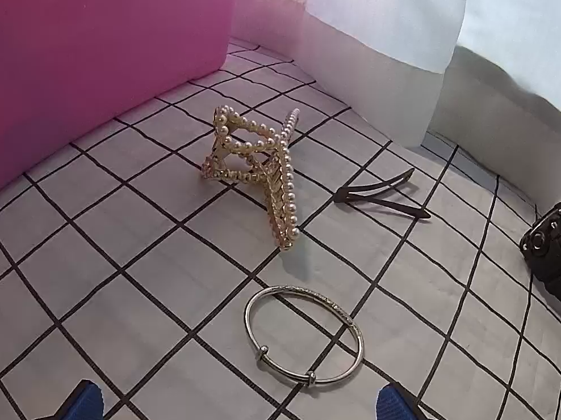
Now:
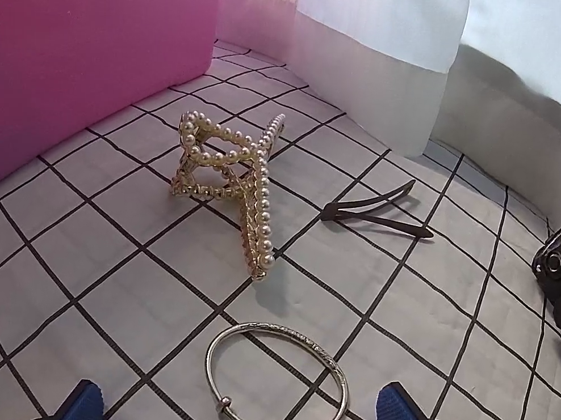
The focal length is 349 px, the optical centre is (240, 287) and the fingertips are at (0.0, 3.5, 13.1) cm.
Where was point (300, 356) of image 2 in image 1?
[322, 314]
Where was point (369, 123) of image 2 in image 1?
[372, 117]
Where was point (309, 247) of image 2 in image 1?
[325, 225]
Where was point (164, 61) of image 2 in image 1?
[185, 57]
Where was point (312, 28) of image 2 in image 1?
[320, 28]
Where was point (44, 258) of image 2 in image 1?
[88, 234]
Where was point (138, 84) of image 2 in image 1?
[161, 78]
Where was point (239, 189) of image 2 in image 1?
[262, 174]
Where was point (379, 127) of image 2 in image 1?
[381, 120]
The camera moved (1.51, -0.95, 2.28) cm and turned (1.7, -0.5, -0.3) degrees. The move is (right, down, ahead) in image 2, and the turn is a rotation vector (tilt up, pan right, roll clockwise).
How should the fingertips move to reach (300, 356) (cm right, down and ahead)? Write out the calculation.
Same point in image 1: (322, 314)
Lens distortion: small
Without the rotation = (322, 314) rotated by (-1.7, 0.5, 0.3) degrees = (325, 325)
Disparity in y = 325 - 356 = -31 px
Pixels from centre = 325 - 287 = 38 px
Depth = (focal length * move down - pixels from centre * move ahead) / disparity = (349 * (-0.95) - 38 * 2.28) / (-31) = (-331.55 - 86.64) / (-31) = -418.19 / (-31) = 13.5 cm
Right of the camera = (x - centre x) * depth / focal length = (300 - 240) * 13.5 / 349 = 2.3 cm
Down from the camera = (y - centre y) * depth / focal length = (356 - 287) * 13.5 / 349 = 2.7 cm
Offset = (right, down, depth) - fingertips = (2.3, 2.7, 13.5) - (0.0, 3.5, 13.1) = (2.3, -0.8, 0.4) cm
Between the fingers? maybe
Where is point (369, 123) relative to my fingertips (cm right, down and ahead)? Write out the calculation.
Same point in image 1: (372, 117)
Lens distortion: too large to triangulate
Estimated depth ~ 21.6 cm
Right of the camera ~ 9.1 cm
Down from the camera ~ -11.7 cm
Offset = (right, down, depth) - fingertips = (9.1, -11.7, 21.6) - (0.0, 3.5, 13.1) = (9.1, -15.2, 8.5) cm
Between the fingers? no
